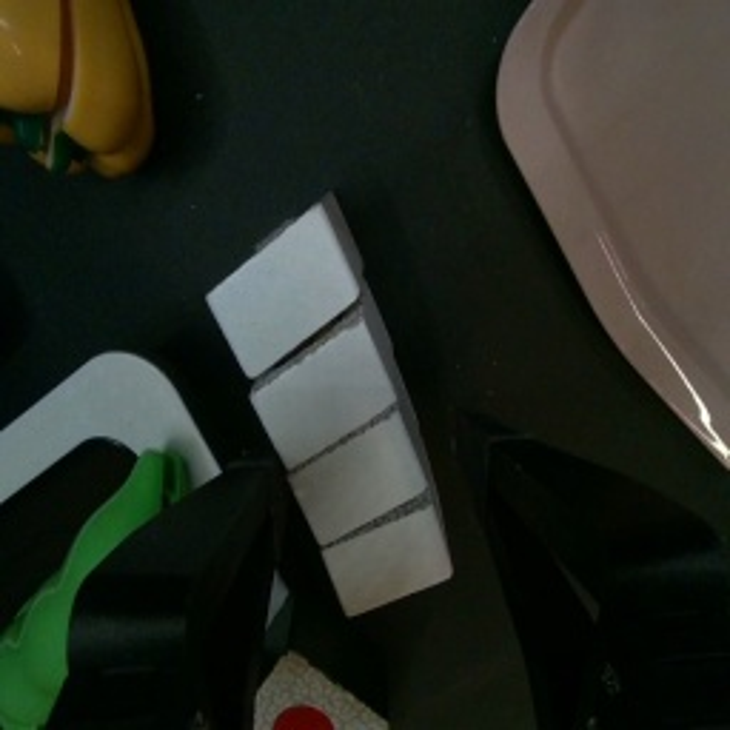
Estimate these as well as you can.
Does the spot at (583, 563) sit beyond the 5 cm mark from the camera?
Yes.
